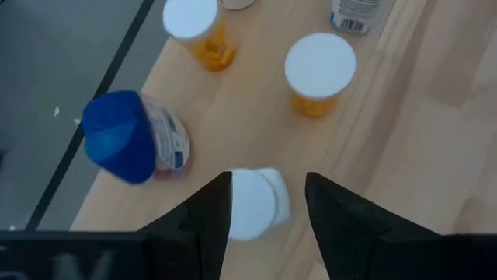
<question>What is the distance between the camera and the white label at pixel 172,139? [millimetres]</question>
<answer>Roughly 199 mm.</answer>
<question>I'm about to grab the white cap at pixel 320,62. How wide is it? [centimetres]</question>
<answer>Roughly 4.4 cm.</answer>
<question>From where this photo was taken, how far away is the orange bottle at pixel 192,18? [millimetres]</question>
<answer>Roughly 185 mm.</answer>
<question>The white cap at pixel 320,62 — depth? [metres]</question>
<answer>Roughly 0.162 m.</answer>
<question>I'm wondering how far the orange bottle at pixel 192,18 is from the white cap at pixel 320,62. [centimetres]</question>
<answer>Roughly 9.9 cm.</answer>
